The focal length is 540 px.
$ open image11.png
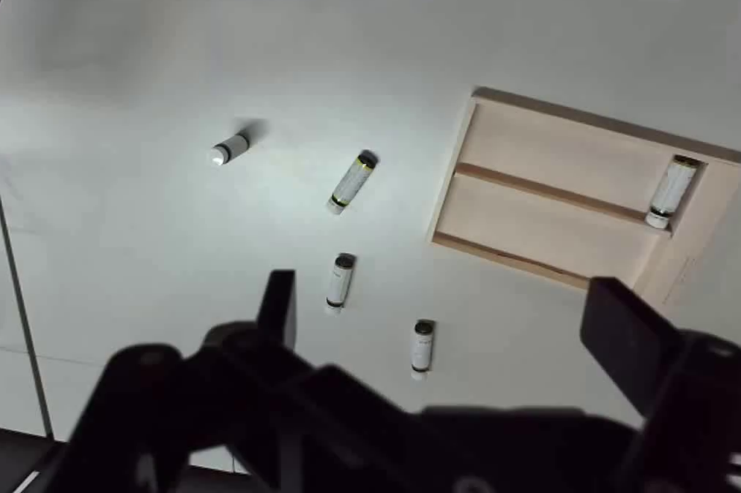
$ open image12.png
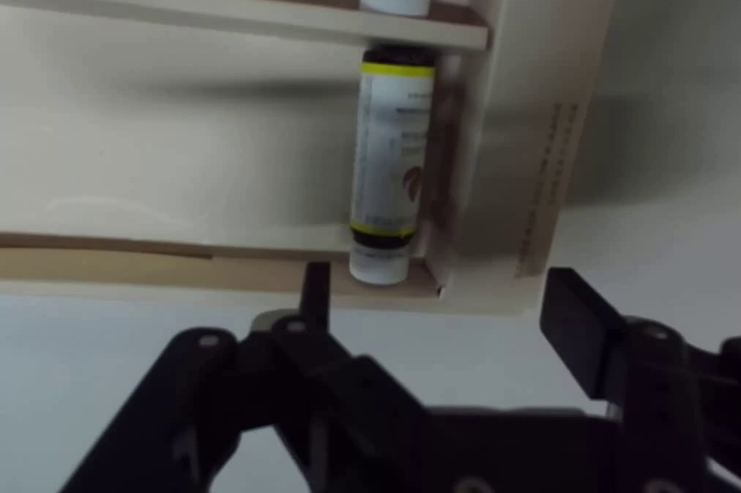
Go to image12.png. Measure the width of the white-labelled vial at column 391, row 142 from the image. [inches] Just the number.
0.9
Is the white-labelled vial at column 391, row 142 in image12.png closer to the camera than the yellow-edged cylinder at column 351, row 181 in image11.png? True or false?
True.
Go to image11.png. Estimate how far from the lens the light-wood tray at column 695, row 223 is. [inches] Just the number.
22.5
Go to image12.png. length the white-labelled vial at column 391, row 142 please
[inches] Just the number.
3.1
